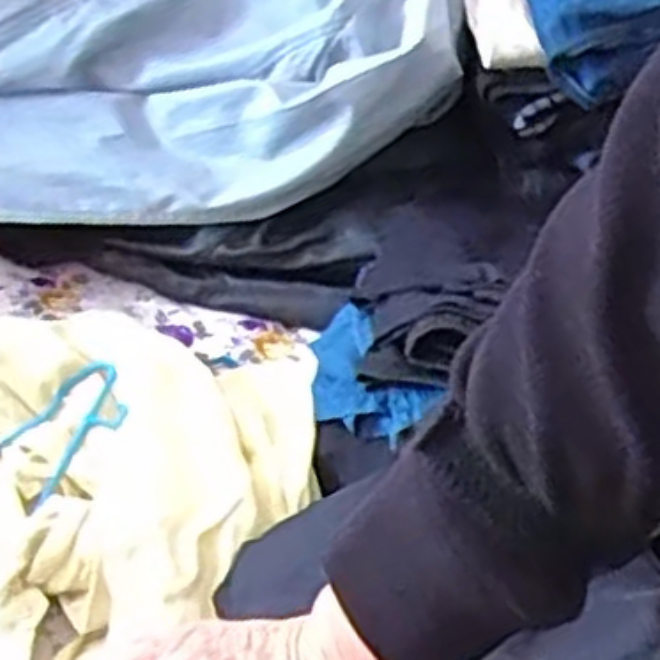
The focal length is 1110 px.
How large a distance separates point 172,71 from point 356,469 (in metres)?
0.408

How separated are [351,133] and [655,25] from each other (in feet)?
0.858

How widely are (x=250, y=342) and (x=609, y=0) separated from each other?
1.330ft

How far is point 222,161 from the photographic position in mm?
945

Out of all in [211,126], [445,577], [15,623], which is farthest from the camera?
[211,126]

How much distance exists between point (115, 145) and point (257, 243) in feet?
0.480

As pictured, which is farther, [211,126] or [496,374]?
[211,126]

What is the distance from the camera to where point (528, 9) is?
904 millimetres

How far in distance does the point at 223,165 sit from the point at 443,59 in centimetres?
21.4

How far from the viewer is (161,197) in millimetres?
942

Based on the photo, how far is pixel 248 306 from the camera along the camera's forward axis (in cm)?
96.4

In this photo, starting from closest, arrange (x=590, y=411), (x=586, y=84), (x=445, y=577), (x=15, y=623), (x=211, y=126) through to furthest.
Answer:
(x=590, y=411), (x=445, y=577), (x=15, y=623), (x=586, y=84), (x=211, y=126)

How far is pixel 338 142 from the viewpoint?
0.928 m

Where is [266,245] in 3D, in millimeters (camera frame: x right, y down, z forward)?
(-54, -73, 952)

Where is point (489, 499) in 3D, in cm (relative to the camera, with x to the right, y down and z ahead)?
(5.6, 5.9, 39.1)

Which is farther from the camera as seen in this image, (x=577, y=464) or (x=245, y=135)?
(x=245, y=135)

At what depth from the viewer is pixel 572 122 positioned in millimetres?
934

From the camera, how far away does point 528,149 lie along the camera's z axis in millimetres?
948

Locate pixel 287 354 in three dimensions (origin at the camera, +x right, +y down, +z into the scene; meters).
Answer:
(-0.035, 0.020, 0.922)

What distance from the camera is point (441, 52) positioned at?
961 millimetres

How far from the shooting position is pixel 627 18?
0.854m

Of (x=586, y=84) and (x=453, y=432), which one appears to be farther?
(x=586, y=84)
